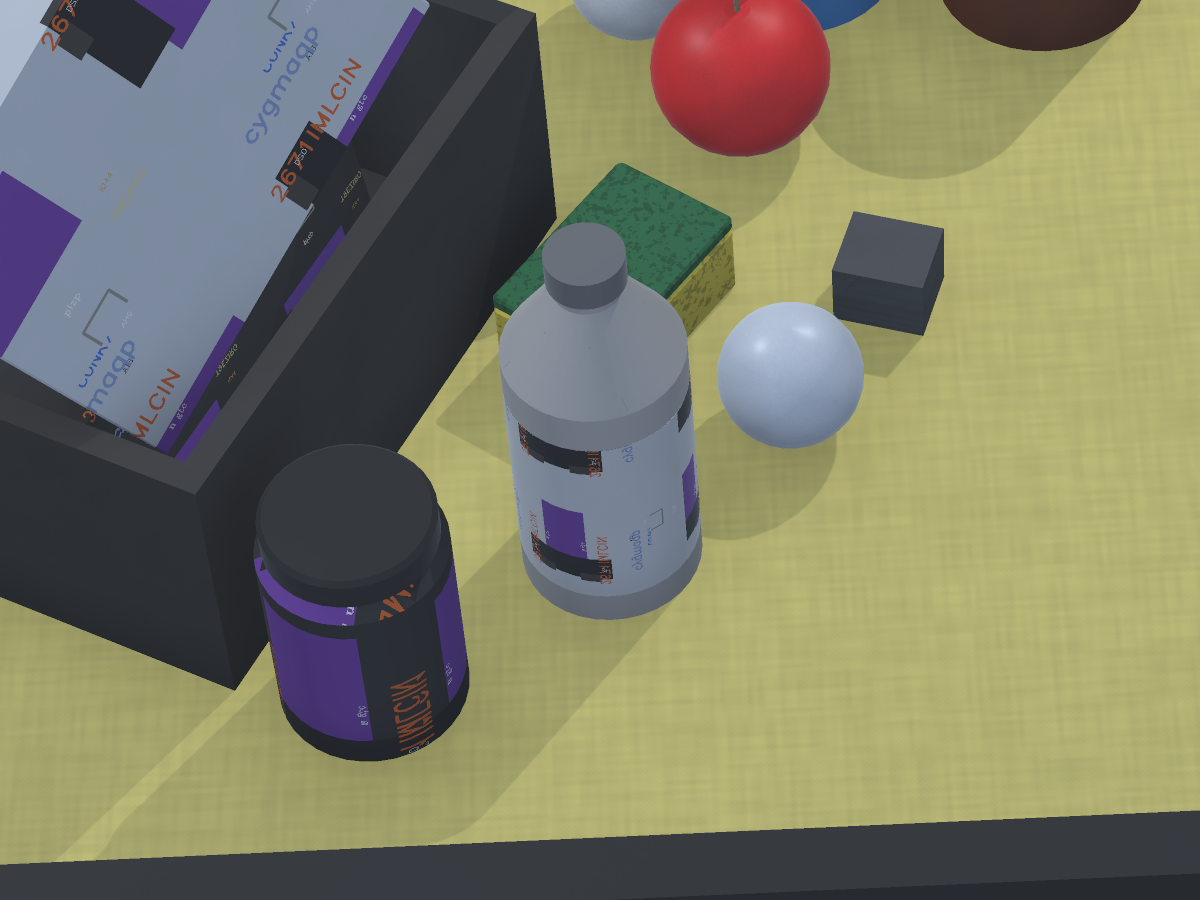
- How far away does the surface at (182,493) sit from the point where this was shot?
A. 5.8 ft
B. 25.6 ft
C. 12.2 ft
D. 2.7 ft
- A.
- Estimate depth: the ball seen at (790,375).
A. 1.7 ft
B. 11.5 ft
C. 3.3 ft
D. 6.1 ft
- D.
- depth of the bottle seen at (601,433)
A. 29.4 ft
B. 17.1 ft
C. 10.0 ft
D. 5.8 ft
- D.
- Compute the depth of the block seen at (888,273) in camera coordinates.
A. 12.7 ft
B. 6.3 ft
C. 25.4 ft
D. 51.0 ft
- B.
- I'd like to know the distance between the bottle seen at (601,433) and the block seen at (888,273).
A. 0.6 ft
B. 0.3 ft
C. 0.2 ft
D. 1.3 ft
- A.
